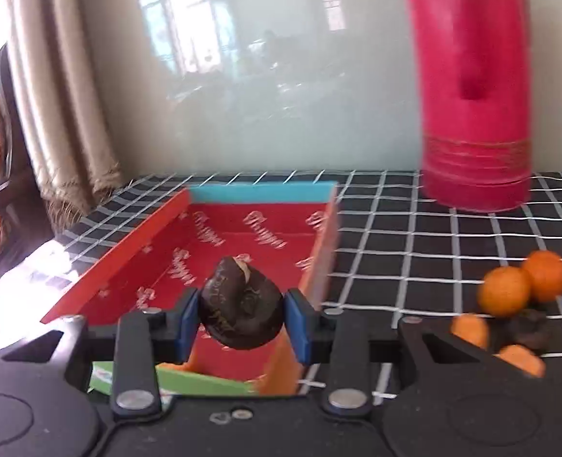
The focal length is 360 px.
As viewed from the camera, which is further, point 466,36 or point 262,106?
point 262,106

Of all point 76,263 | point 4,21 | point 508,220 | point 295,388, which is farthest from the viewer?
point 4,21

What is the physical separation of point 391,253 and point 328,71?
30.1 centimetres

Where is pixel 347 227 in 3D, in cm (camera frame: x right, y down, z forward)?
(7.1, -0.1, 38.2)

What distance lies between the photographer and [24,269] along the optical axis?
0.385 metres

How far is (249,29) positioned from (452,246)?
427 millimetres

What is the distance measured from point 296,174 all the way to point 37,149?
49.4 centimetres

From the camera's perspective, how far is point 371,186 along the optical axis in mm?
462

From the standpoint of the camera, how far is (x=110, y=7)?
547mm

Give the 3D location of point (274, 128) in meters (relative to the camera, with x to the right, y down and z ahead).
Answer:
(-0.009, -0.159, 0.562)

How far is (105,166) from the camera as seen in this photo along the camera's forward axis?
0.638 m

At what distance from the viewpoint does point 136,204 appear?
53.3 cm

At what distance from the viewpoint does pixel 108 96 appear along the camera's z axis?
640 millimetres

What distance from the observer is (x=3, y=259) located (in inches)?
24.86

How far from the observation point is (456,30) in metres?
0.265

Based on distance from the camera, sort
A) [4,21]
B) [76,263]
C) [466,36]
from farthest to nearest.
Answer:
[4,21], [76,263], [466,36]

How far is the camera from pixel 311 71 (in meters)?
0.499

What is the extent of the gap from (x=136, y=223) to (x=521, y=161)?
49.4cm

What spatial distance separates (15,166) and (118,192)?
31.6 cm

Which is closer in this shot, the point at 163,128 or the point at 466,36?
the point at 466,36

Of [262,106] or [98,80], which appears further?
[98,80]

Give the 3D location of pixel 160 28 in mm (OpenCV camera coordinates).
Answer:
(-206, -354, 541)

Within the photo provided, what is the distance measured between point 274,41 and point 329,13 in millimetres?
98
